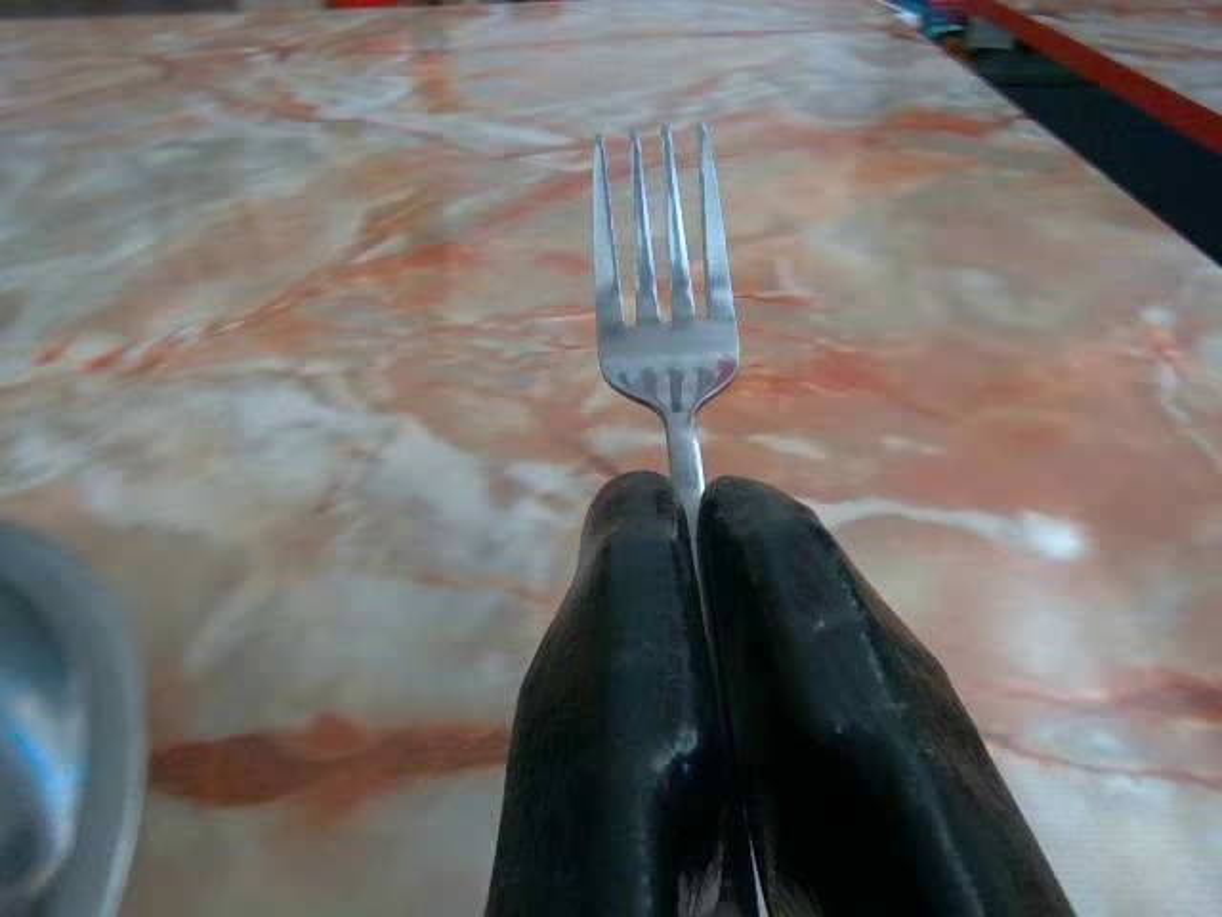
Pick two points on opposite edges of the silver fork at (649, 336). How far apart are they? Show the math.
Physical size ≈ 2.4 cm
Edge pixels: (597, 341), (738, 330)
Size in pixels = sqrt((738 - 597)^2 + (341 - 330)^2) = 141 px
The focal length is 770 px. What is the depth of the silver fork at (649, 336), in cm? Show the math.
Depth = focal length * physical size / size in pixels = 770 * 2.4 / 141 = 13.1 cm
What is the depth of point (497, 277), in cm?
30.9
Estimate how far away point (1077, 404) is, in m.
0.238
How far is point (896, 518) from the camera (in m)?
0.203
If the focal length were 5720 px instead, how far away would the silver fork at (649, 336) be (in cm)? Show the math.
Depth = focal length * physical size / size in pixels = 5720 * 2.4 / 141 = 97.4 cm
